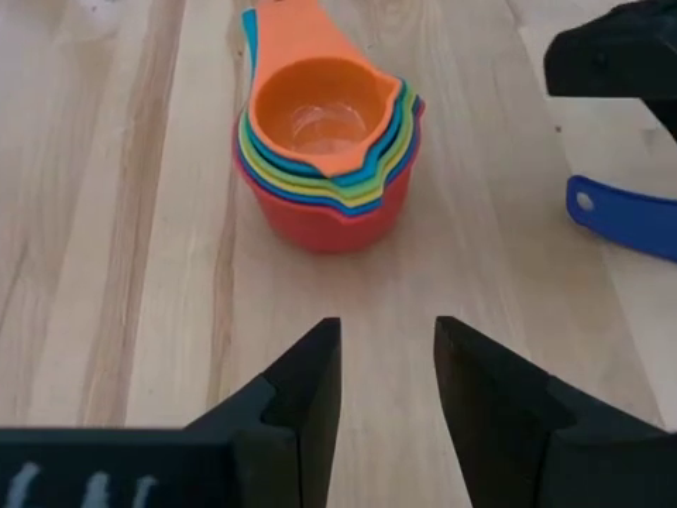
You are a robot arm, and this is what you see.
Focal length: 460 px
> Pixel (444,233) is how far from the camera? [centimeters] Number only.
23.6
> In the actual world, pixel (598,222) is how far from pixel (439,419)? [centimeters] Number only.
13.0
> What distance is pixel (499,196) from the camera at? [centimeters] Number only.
24.4
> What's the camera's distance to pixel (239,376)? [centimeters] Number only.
20.9
